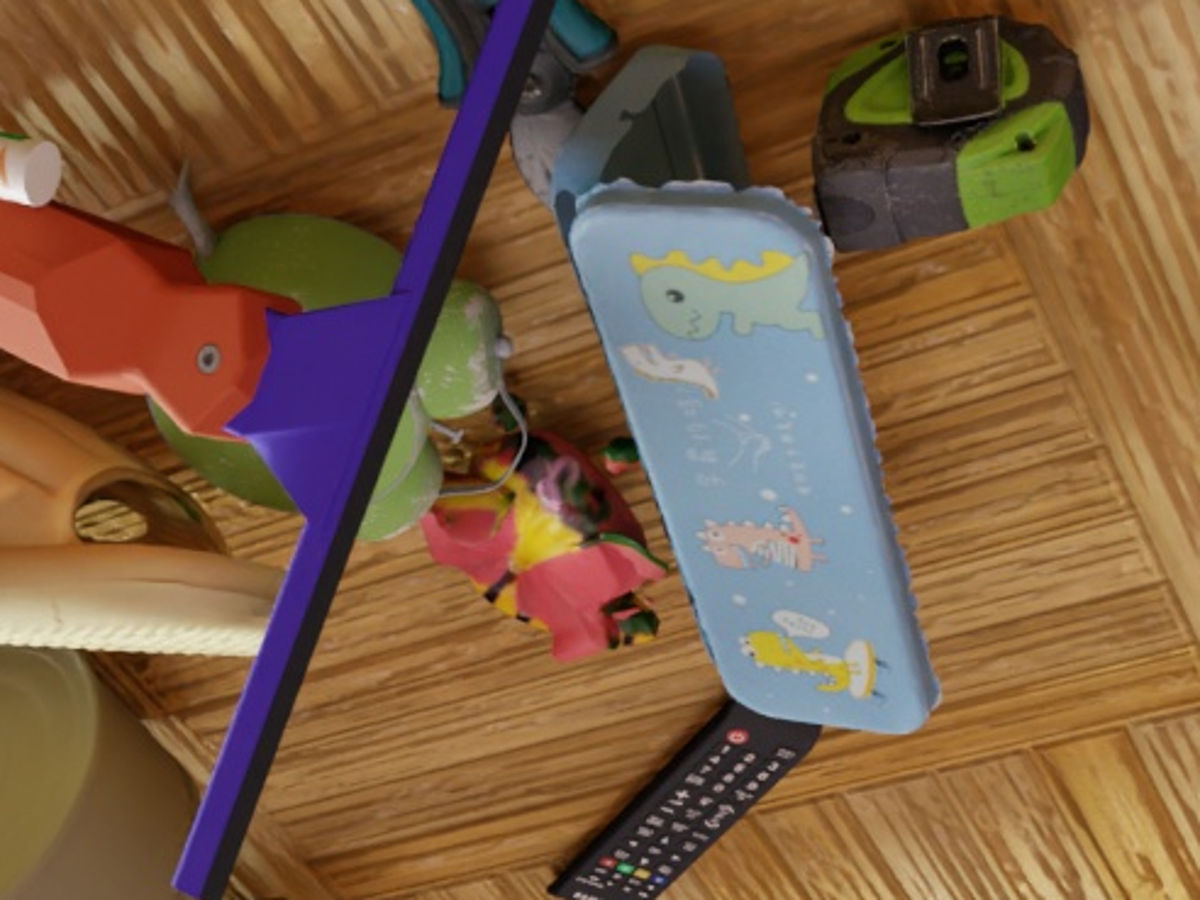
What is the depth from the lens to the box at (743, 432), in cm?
59.5
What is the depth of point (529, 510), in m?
0.652
